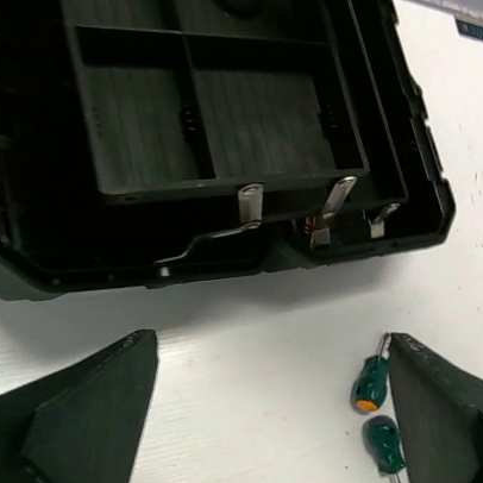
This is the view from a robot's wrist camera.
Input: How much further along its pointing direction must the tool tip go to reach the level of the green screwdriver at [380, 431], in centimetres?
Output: ~11.5 centimetres
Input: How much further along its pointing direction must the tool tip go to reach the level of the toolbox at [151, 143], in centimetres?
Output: ~13.8 centimetres
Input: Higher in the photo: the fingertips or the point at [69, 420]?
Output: the fingertips
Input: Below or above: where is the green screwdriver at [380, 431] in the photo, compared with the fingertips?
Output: below
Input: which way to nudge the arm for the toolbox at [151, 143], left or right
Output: left
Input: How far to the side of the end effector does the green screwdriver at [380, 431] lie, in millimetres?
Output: right 102 millimetres
